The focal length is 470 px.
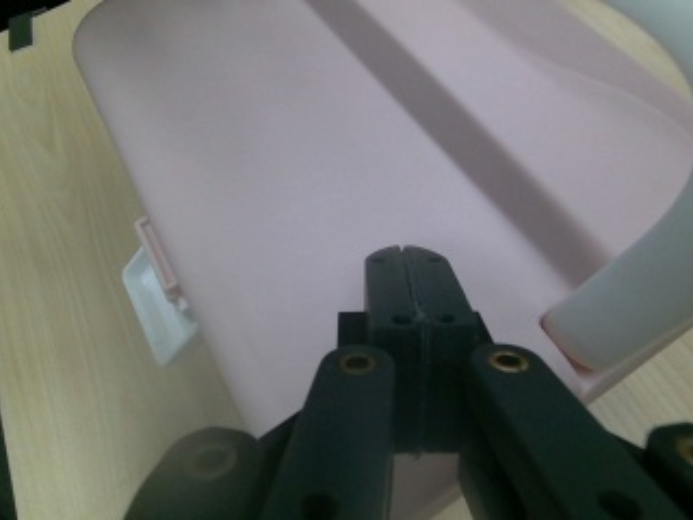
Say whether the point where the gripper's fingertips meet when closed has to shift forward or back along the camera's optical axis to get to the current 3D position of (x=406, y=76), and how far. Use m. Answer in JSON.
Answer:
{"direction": "forward", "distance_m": 0.044}

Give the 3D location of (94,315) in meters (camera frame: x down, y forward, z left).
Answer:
(0.035, 0.299, 0.158)

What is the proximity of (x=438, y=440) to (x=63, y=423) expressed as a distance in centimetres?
27.1

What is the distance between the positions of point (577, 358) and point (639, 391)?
0.600ft

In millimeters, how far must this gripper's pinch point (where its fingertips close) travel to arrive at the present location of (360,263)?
11

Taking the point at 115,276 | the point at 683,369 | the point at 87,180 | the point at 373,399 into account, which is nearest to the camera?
the point at 373,399

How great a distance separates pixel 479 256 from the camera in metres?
0.109

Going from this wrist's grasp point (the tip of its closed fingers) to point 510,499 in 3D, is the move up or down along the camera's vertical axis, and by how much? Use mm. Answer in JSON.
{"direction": "down", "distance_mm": 26}

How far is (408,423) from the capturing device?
78 millimetres

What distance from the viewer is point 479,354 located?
0.233ft

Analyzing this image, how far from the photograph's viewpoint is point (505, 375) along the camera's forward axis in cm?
6.6

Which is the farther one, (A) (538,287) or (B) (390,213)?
(B) (390,213)

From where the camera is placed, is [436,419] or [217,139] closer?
[436,419]

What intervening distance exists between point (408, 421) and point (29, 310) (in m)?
0.314

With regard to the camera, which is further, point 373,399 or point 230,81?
point 230,81

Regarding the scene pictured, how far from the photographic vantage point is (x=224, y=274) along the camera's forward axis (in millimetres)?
119

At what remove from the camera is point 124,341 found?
28.9 centimetres

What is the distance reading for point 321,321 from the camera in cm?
10.6

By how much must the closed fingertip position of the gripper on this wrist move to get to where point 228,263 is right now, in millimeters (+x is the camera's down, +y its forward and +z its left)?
(-6, 9, 42)

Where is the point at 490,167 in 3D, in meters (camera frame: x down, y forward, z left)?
(-0.025, 0.125, -0.039)

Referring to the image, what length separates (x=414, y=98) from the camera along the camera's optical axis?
14.8cm

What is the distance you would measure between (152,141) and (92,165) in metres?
0.236

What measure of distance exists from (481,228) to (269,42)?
0.110 metres

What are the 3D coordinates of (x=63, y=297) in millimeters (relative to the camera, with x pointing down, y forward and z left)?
(24, 308, 182)

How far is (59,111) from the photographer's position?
382mm

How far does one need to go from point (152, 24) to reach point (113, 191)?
0.191 metres

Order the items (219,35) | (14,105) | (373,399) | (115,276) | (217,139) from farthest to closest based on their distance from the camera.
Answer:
1. (14,105)
2. (115,276)
3. (219,35)
4. (217,139)
5. (373,399)
